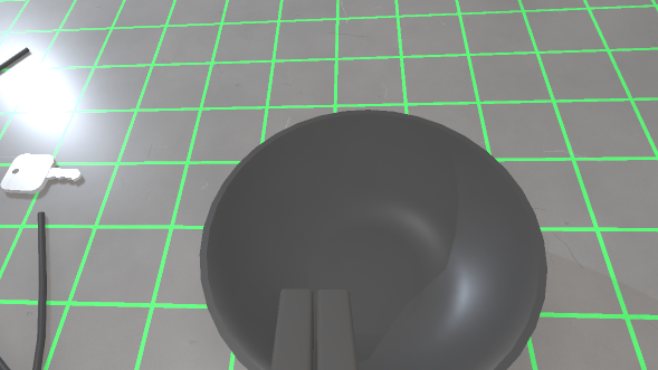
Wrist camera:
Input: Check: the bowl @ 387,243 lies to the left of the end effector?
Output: No.
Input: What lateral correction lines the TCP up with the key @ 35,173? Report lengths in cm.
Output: 17.0 centimeters left.
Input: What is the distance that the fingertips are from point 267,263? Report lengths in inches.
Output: About 4.1 inches.
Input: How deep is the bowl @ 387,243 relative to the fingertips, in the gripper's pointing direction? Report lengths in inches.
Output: About 4.3 inches.
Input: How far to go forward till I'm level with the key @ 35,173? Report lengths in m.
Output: About 0.161 meters.
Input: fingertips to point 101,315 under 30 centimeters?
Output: Yes.
